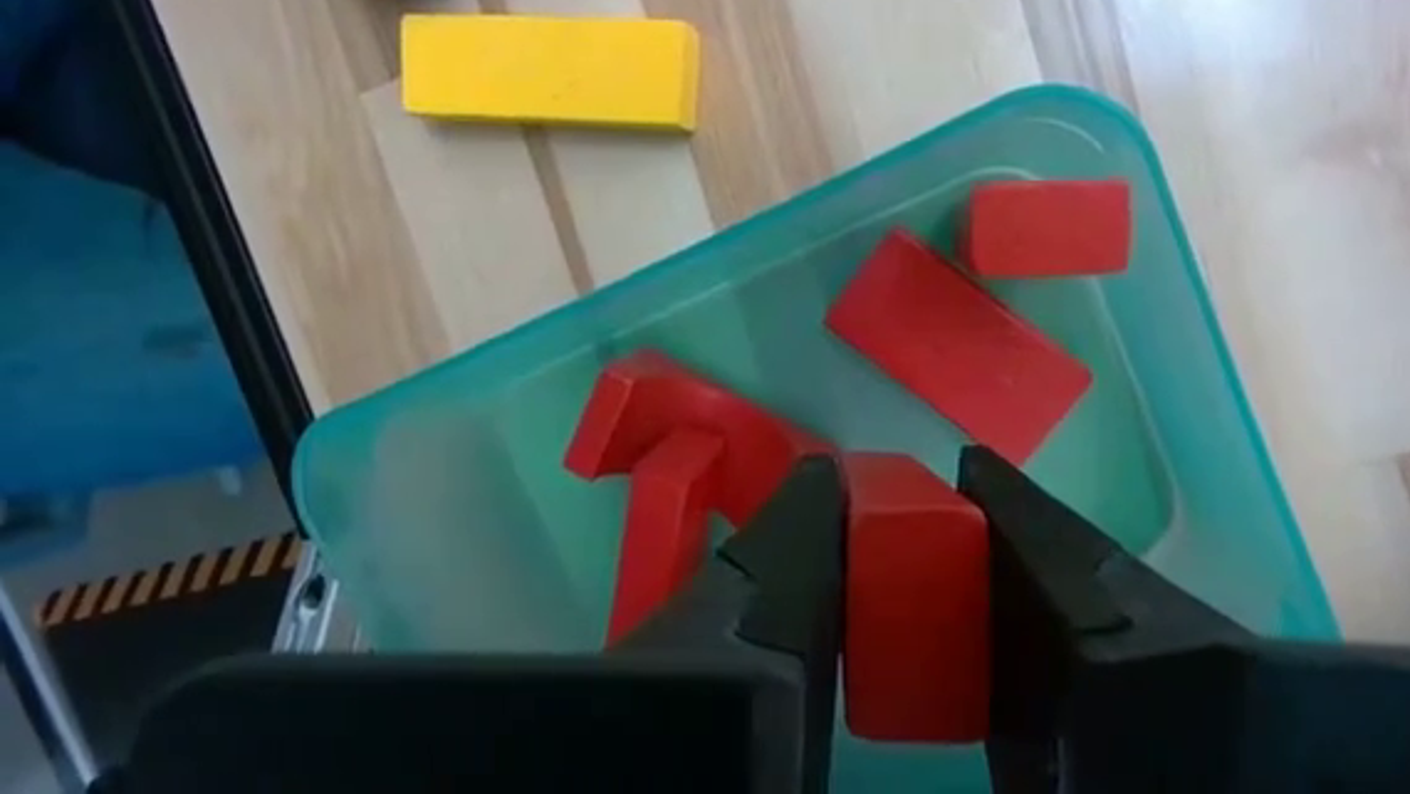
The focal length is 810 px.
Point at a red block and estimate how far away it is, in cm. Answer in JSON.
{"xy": [914, 597], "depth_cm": 7.9}
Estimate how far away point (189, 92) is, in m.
0.23
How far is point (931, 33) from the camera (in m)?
0.19
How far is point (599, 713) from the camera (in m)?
0.04
